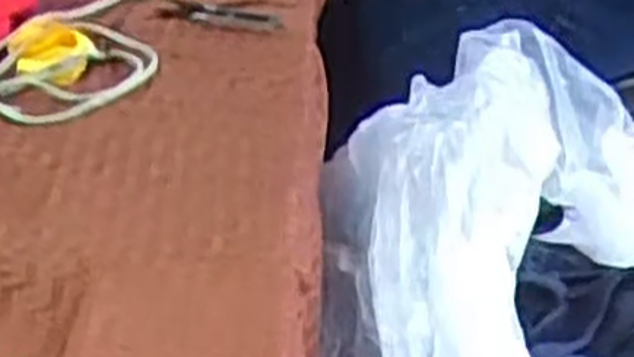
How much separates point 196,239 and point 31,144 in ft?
0.456

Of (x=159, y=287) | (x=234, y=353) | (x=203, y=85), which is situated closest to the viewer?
(x=234, y=353)

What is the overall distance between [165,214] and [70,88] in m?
0.160

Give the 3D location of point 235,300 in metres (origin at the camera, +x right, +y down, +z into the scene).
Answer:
(-0.038, 0.058, 0.503)

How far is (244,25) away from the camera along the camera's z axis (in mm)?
804

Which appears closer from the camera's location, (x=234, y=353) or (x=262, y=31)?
(x=234, y=353)

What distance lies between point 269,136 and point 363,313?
0.154 m

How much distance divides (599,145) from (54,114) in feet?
1.802

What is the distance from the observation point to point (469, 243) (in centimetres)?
60.6

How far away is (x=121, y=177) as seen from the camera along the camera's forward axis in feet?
2.098

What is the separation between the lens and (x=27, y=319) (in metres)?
0.506

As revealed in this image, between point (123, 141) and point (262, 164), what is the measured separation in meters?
0.091

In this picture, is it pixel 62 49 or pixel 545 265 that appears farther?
pixel 545 265

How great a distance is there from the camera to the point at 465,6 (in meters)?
1.096

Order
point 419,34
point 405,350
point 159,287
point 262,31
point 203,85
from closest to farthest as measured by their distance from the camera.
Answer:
point 159,287
point 405,350
point 203,85
point 262,31
point 419,34

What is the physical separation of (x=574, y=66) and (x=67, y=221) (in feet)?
2.023

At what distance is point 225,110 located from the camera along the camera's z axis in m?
0.700

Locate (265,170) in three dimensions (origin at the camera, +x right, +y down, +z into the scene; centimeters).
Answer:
(-3.1, -0.4, 63.8)

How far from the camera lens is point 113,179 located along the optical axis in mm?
637

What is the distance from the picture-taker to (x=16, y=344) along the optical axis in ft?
1.622

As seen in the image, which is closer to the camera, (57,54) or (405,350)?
(405,350)

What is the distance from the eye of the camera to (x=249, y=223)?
0.583m

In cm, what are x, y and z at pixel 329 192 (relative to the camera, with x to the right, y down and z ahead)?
(0.9, 1.1, 81.1)
